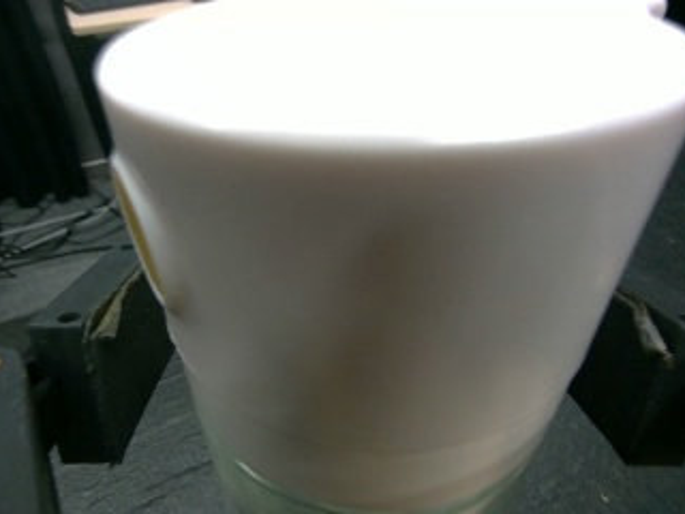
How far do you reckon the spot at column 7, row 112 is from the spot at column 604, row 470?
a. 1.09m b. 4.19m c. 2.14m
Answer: c. 2.14m
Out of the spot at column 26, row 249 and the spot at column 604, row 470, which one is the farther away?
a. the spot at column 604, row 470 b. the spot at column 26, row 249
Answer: b. the spot at column 26, row 249
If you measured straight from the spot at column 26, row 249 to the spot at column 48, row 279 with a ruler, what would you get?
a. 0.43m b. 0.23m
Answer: b. 0.23m
